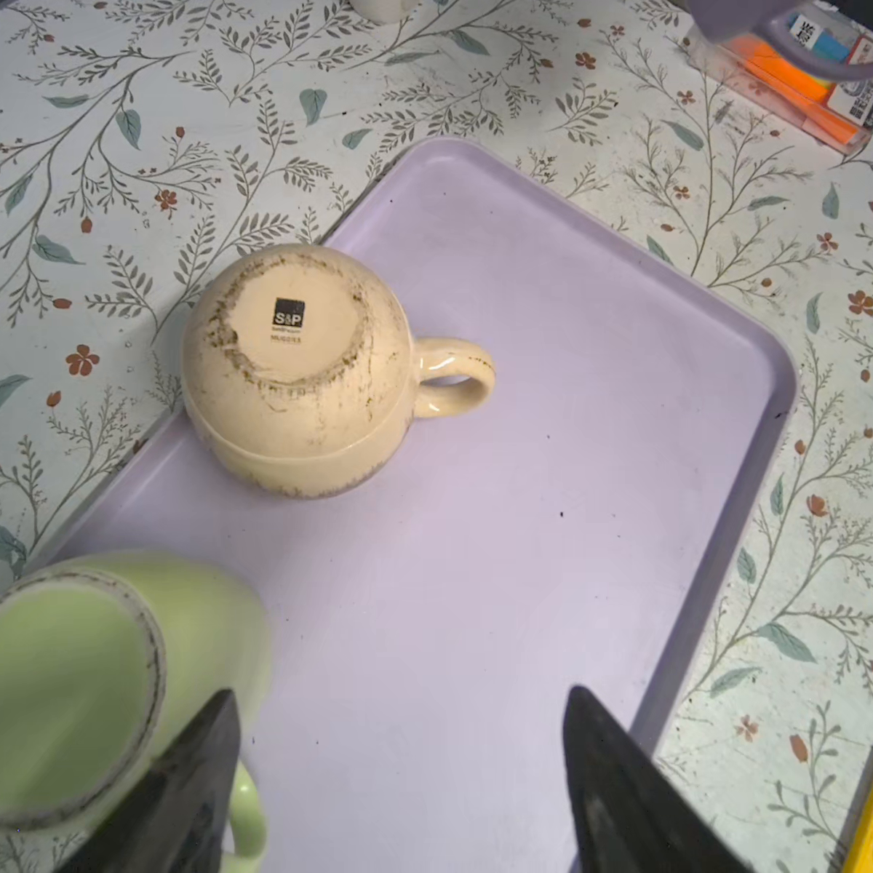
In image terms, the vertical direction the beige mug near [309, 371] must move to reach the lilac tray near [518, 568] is down.
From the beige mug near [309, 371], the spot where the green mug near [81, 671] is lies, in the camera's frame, 5.2 cm to the left, 8.0 cm down and 4.5 cm back.
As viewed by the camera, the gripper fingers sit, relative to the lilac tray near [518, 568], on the left.
